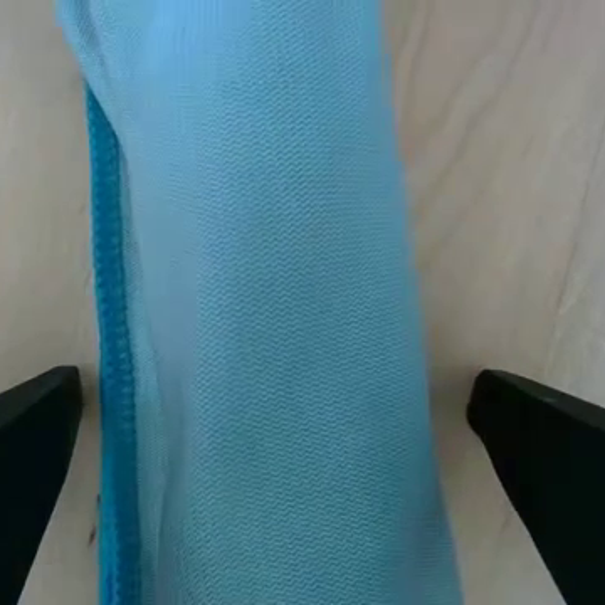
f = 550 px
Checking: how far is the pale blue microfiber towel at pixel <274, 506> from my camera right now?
9.7 cm

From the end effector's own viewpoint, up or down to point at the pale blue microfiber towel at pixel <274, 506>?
Down

